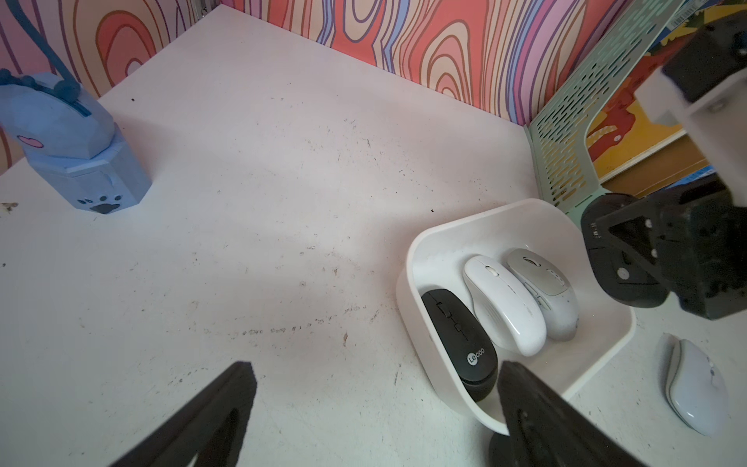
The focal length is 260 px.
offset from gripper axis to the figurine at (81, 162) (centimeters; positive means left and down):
(22.1, -4.2)
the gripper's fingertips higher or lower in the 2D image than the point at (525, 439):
higher
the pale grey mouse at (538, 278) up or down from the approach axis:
down
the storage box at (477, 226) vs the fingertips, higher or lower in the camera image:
higher
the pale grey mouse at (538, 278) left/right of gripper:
right
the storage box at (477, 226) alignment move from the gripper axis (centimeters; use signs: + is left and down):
(-11.7, 4.3)
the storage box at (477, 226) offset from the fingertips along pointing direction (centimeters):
20.4
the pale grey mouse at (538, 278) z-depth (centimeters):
29.9
